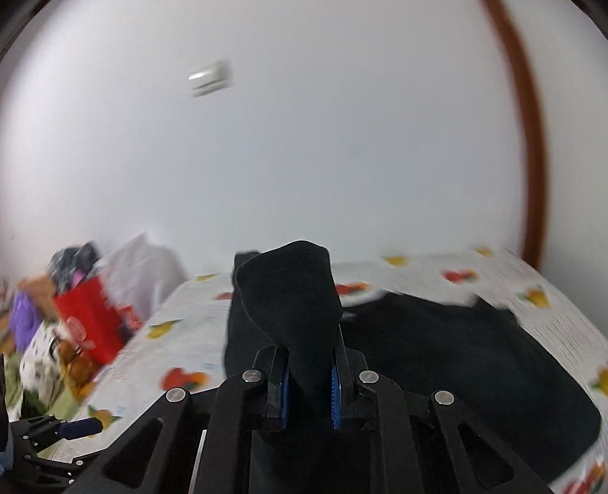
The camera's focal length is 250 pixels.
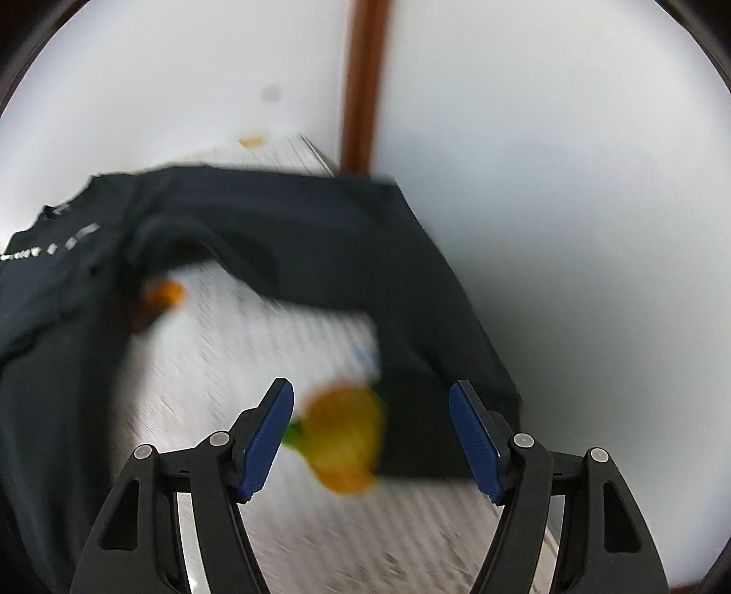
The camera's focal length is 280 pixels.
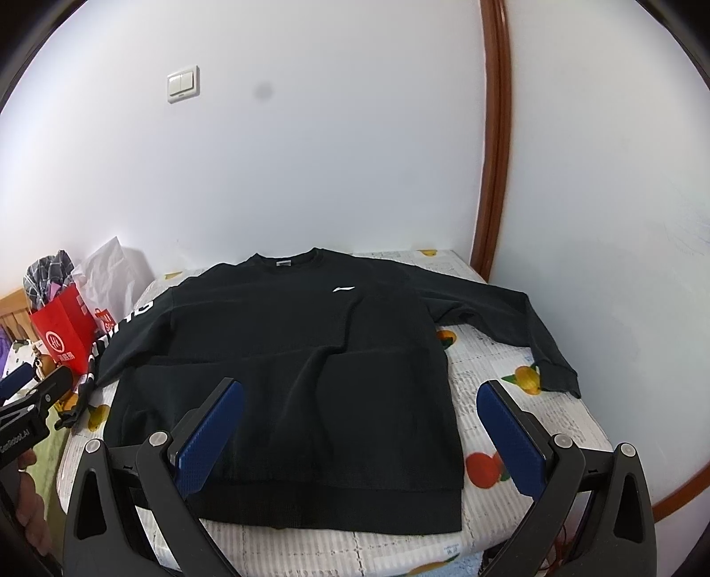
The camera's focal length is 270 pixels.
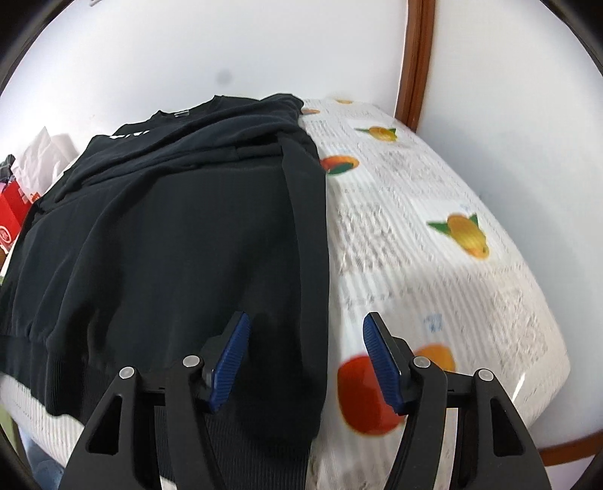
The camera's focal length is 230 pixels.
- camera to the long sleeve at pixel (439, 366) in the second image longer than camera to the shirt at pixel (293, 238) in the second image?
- nope
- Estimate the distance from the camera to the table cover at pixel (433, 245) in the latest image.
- The depth is 182mm.
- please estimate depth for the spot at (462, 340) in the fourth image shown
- The camera is 128mm from the spot at (462, 340) in the fourth image shown.
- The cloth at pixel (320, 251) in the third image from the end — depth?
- Roughly 210mm from the viewpoint.
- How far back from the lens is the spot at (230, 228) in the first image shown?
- 609mm from the camera.
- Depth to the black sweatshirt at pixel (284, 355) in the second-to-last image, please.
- 386mm.
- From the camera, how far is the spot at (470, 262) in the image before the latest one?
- 814mm.
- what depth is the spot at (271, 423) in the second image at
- Around 85mm.
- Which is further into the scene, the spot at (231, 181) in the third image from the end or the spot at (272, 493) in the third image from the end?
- It would be the spot at (231, 181) in the third image from the end.
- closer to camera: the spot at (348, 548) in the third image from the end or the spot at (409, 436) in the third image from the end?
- Closer: the spot at (348, 548) in the third image from the end
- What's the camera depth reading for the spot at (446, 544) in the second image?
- It's about 105mm away.
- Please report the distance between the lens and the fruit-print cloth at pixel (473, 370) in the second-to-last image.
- The depth is 395mm.
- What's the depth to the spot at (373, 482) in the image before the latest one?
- Approximately 254mm.
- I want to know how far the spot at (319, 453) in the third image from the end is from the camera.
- Roughly 132mm.
